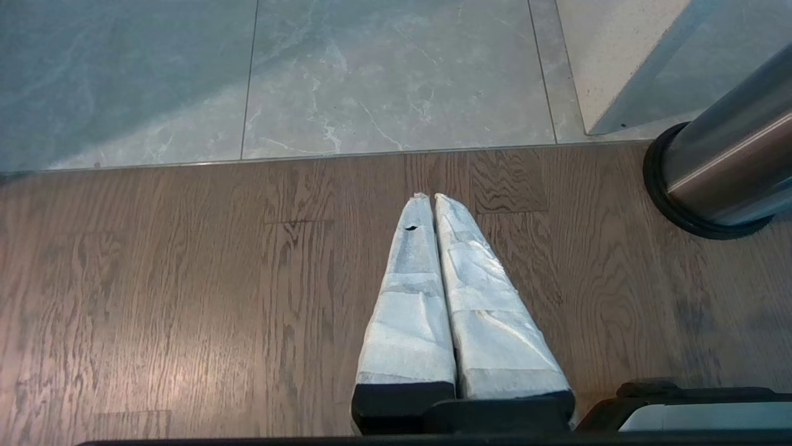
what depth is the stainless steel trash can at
60.3 centimeters

